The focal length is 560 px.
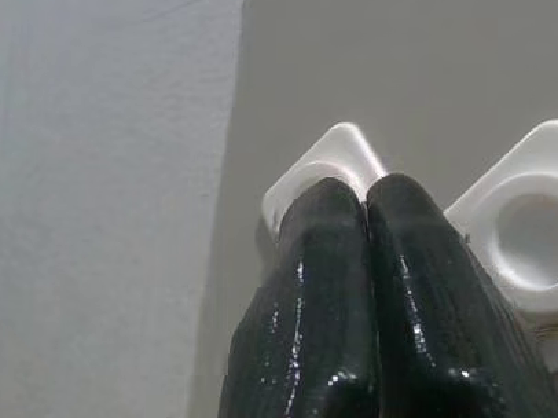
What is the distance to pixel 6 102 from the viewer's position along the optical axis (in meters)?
0.350

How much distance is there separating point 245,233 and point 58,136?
0.501 feet

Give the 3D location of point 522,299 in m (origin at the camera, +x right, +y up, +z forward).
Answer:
(0.050, -0.018, 0.112)

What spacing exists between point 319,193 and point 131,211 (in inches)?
6.49

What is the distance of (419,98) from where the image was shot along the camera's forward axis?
0.149 metres

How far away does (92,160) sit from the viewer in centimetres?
26.8

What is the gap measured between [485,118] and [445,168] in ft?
0.052

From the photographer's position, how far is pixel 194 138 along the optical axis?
0.719 ft

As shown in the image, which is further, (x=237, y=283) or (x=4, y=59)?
(x=4, y=59)

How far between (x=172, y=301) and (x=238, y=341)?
15.1 centimetres

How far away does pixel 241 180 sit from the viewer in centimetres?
19.8

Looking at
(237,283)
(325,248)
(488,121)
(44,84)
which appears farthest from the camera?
(44,84)

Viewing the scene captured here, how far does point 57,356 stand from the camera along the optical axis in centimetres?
26.1

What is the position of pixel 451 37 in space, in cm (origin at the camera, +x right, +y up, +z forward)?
(4.6, 4.6, 14.4)

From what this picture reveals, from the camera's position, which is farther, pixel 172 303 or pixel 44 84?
pixel 44 84

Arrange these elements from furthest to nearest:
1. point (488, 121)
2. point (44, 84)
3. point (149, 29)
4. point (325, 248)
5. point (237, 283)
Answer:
point (44, 84) → point (149, 29) → point (237, 283) → point (488, 121) → point (325, 248)

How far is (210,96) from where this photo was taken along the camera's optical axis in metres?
0.216

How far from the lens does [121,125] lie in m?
0.256

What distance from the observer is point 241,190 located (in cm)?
19.7

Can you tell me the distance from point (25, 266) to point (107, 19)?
132 millimetres

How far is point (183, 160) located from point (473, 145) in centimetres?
12.2

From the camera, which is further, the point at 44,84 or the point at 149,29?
the point at 44,84

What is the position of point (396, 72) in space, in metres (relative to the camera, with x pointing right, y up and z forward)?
(0.034, 0.039, 0.156)
